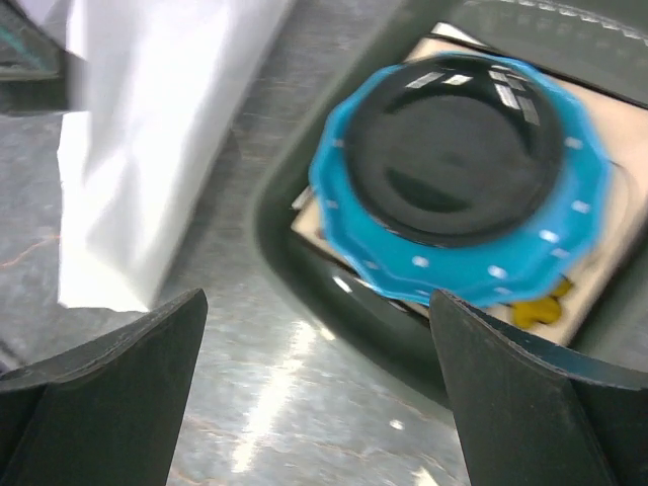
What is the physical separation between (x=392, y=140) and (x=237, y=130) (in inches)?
7.16

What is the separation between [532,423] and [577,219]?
0.223m

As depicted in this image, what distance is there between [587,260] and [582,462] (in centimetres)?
23.2

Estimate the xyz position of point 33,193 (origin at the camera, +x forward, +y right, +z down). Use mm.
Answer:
(462, -340, -59)

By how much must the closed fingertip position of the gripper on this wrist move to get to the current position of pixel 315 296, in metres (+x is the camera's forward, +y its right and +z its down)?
(0.161, -0.003, 0.020)

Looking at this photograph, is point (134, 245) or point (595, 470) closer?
point (595, 470)

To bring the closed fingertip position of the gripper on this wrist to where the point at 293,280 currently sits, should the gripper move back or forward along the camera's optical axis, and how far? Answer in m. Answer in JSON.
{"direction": "forward", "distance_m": 0.150}

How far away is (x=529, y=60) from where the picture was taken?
33.0cm

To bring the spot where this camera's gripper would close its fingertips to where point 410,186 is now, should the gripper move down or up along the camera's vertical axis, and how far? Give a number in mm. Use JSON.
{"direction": "up", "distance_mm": 62}

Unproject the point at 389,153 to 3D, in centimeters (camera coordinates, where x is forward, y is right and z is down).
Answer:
(29.2, 4.9, -6.7)

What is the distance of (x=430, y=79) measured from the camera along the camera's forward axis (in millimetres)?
296

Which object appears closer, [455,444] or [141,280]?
[455,444]

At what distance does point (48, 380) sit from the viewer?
2.73 inches

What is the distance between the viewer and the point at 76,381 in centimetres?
7.1

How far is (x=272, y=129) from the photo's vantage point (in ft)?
1.289

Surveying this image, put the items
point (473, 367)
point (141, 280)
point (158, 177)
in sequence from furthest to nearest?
point (141, 280)
point (158, 177)
point (473, 367)

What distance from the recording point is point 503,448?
90mm

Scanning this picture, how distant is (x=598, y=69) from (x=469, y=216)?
182mm

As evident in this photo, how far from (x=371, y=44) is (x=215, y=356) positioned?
11.56 inches

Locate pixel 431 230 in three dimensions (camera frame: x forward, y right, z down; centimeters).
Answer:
(26.2, 7.2, -0.9)

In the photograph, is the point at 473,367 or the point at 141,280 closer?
the point at 473,367

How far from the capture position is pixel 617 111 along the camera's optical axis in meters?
0.274

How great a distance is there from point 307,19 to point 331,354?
1.120 feet

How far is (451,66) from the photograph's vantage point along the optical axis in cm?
29.3

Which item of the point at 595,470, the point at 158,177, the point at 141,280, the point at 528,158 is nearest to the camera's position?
the point at 595,470

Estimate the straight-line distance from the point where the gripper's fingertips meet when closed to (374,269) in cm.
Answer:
13.1

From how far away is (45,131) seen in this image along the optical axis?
1.583ft
